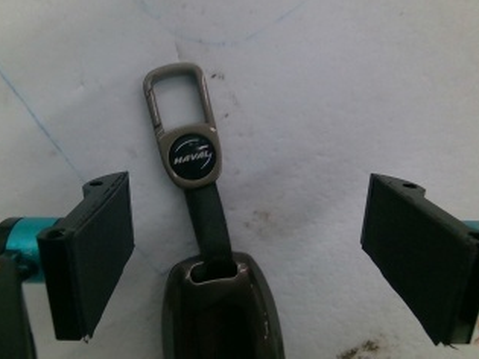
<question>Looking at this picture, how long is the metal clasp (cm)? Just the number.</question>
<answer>4.3</answer>
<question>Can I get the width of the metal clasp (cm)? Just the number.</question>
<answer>2.1</answer>
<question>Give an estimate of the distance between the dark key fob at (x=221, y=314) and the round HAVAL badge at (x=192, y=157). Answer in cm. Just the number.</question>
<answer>5.2</answer>
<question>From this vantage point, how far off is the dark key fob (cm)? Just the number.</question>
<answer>10.5</answer>
